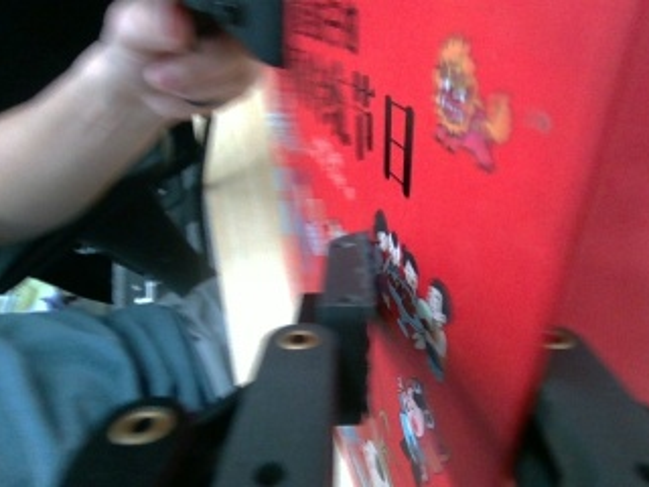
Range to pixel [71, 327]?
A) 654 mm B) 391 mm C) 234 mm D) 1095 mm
B
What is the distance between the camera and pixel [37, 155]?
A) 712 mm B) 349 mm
B
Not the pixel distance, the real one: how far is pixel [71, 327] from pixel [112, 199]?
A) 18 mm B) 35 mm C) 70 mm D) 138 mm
D
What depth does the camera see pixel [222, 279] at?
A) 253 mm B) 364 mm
B
